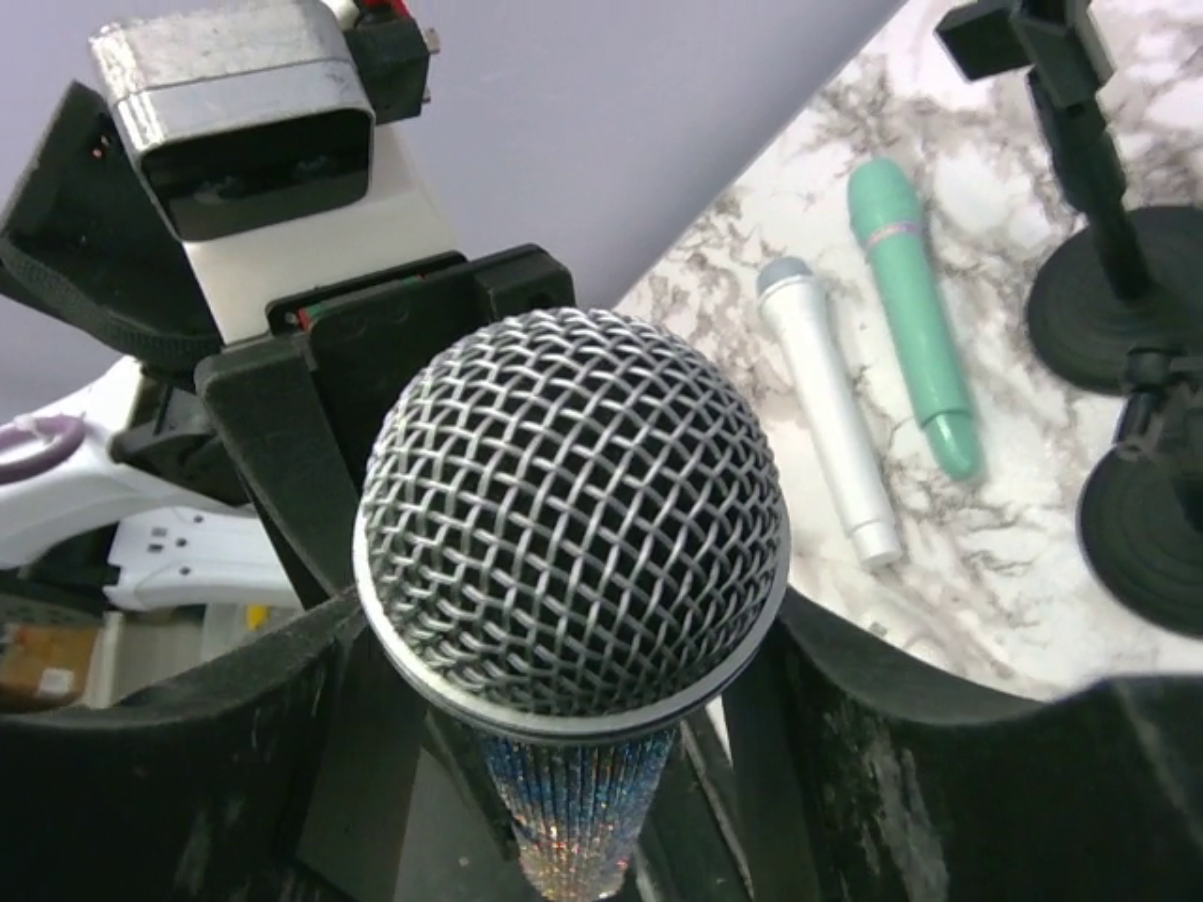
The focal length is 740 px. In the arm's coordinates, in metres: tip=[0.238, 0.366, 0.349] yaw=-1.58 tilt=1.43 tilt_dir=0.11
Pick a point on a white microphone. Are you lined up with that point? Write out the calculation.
White microphone: pixel (792, 301)
Going straight down, the gripper lands at: (1028, 736)
Gap right in the image ≈ -0.063 m
Gap up in the image ≈ 0.287 m
Image right, in the arm's axes = (cos(yaw), sin(yaw)) = (cos(-1.58), sin(-1.58)) = (-0.009, -1.000)
Image up, in the arm's axes = (-sin(yaw), cos(yaw)) = (1.000, -0.009)
Move = gap right × image right + gap up × image up = -0.063 × (-0.009, -1.000) + 0.287 × (1.000, -0.009) = (0.288, 0.060) m
Target = tip + move = (0.238, 0.366) + (0.288, 0.060) = (0.526, 0.426) m
Distance to move = √(0.288² + 0.060²) = 0.294 m
Lined up (within 0.02 m)? 0.294 ≥ 0.02, so no
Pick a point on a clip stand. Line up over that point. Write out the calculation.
Clip stand: pixel (1117, 290)
Going straight down, the gripper lands at: (1028, 736)
Gap right in the image ≈ 0.109 m
Gap up in the image ≈ 0.207 m
Image right, in the arm's axes = (cos(yaw), sin(yaw)) = (cos(-1.58), sin(-1.58)) = (-0.009, -1.000)
Image up, in the arm's axes = (-sin(yaw), cos(yaw)) = (1.000, -0.009)
Move = gap right × image right + gap up × image up = 0.109 × (-0.009, -1.000) + 0.207 × (1.000, -0.009) = (0.206, -0.111) m
Target = tip + move = (0.238, 0.366) + (0.206, -0.111) = (0.444, 0.255) m
Distance to move = √(0.206² + (-0.111)²) = 0.234 m
Lined up before moving (within 0.02 m)? 0.234 ≥ 0.02, so no
